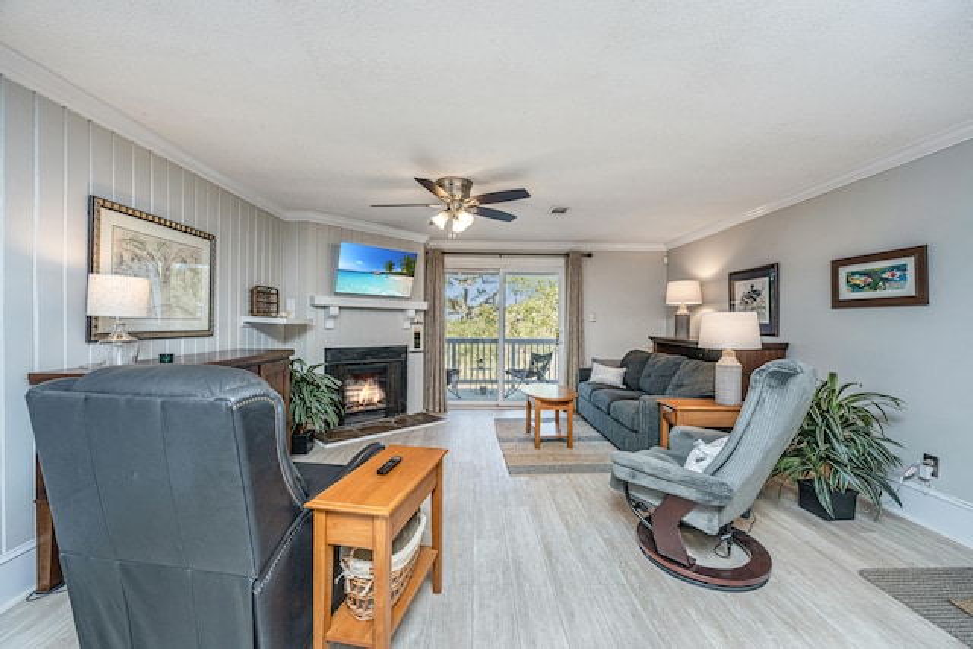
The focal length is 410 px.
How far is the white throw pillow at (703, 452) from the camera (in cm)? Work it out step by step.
Edges: (723, 436), (697, 472)
Physical size ~ 24.1 cm
Size in the image = sqrt((723 - 697)**2 + (472 - 436)**2) = 44 px
Distance = focal length * physical size / size in the image = 410 * 24.1 / 44 = 224.6 cm
